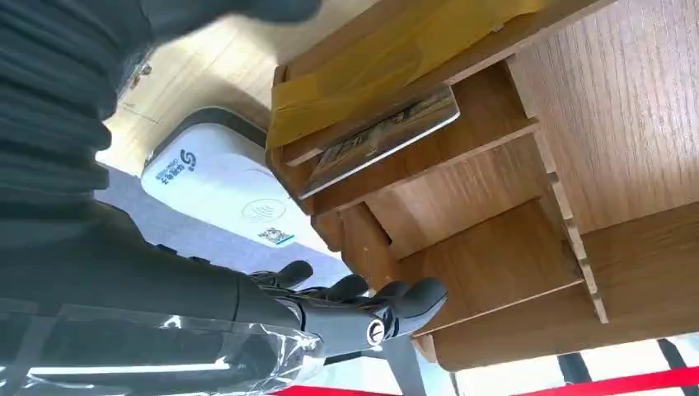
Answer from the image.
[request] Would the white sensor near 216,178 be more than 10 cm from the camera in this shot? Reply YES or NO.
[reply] YES
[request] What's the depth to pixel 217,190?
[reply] The range from the camera to pixel 217,190 is 22.7 cm.
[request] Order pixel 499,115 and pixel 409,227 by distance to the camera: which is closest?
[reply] In this photo, of pixel 499,115 and pixel 409,227, the one closer to the camera is pixel 499,115.
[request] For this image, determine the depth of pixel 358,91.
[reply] Measured from the camera, pixel 358,91 is 14.2 cm away.
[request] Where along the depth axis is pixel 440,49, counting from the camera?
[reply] Pixel 440,49 lies at roughly 12.5 cm from the camera.
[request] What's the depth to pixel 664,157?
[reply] From where the picture was taken, pixel 664,157 is about 17.1 cm away.
